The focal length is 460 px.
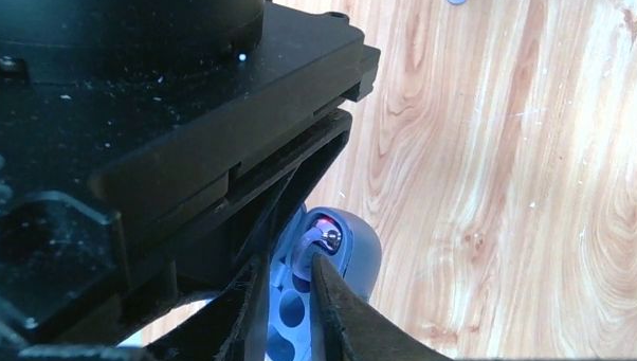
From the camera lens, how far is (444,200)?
0.41 metres

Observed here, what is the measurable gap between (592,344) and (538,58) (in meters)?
0.22

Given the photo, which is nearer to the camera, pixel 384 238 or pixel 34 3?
pixel 34 3

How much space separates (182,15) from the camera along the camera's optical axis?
0.06 meters

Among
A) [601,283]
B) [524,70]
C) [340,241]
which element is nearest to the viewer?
[340,241]

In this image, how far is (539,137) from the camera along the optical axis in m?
0.37

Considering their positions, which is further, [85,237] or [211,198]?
[211,198]

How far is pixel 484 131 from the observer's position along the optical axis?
0.39 m

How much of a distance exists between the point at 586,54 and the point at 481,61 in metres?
0.07

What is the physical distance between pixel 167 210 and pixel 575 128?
0.36 metres

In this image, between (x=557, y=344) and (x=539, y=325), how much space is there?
0.02m

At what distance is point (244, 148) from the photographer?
7.2 cm

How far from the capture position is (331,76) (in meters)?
0.09

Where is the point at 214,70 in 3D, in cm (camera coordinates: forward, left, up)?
(6.7, 1.5, 1.6)

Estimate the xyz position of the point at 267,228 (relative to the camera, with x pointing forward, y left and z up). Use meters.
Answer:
(0.134, 0.015, -0.014)

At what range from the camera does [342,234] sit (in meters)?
0.16

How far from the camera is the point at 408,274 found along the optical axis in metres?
0.43

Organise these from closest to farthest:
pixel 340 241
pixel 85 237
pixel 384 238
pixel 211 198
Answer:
pixel 85 237, pixel 211 198, pixel 340 241, pixel 384 238

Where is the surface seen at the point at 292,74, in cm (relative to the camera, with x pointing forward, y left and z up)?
(7.4, 0.4, 1.7)

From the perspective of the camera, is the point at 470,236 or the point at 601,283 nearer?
the point at 601,283

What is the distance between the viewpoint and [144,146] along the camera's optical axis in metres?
0.05

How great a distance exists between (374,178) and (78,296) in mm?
412
